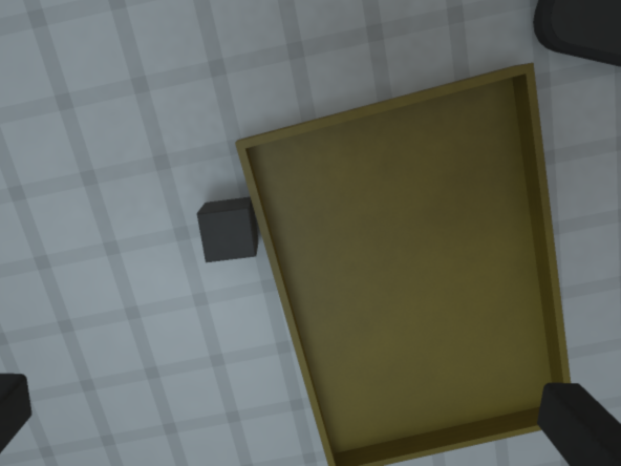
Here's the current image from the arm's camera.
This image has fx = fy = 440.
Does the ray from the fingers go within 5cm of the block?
Yep
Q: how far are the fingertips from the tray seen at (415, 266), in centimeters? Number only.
9
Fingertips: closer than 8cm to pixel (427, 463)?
Nope
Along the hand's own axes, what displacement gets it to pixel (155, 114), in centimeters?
left: 5, up: 6, forward: 8
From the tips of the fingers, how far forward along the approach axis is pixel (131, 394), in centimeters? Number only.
8
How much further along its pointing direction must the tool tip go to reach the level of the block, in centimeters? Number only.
6
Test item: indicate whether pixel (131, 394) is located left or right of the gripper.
left
